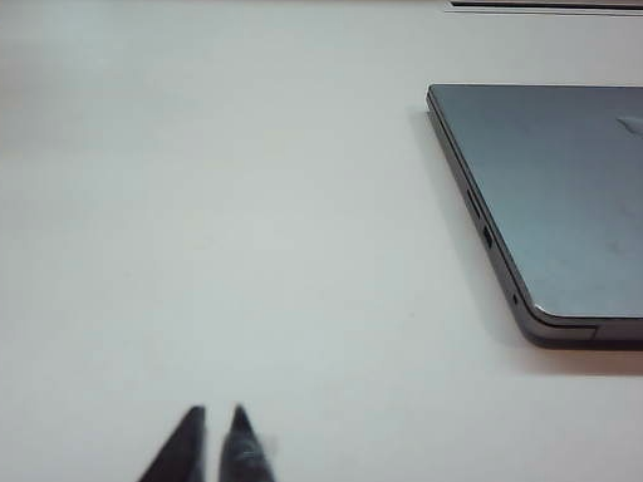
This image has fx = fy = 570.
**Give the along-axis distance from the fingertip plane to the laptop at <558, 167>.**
24.3 cm ahead.

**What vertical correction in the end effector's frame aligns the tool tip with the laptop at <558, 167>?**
Shift 6.7 cm down.

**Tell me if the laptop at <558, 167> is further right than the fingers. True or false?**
True

